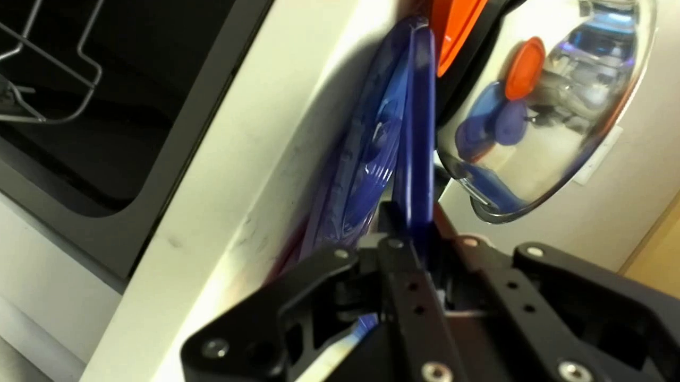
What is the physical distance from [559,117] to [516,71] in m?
0.06

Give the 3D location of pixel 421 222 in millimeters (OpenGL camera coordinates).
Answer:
(30, -12, -148)

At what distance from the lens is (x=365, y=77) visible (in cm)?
21.7

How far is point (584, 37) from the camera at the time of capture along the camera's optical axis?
0.34 meters

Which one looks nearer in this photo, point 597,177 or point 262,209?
point 262,209

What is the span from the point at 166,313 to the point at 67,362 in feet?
0.41

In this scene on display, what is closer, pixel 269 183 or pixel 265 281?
pixel 269 183

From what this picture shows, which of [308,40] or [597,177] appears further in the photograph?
[597,177]

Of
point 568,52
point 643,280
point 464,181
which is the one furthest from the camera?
point 643,280

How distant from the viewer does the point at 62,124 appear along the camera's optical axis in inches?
12.31

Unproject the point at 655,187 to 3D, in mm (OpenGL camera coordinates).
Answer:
(566, 8, -707)

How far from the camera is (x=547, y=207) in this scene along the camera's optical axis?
75.9 cm

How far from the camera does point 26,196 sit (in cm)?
26.7

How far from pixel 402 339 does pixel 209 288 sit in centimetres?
14.6

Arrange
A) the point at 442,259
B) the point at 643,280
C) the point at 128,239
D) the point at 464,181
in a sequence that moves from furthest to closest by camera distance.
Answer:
the point at 643,280 > the point at 464,181 > the point at 128,239 > the point at 442,259

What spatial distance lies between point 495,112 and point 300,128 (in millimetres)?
265

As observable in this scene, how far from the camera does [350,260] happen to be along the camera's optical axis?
11.8 centimetres

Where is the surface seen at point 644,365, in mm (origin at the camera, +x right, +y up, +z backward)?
(71, -41, -91)

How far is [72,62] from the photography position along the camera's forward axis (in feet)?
1.11

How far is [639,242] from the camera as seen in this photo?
0.72 m

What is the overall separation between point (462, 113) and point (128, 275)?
33.1cm

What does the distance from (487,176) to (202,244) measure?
319 mm

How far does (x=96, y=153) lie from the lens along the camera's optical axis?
0.31 metres
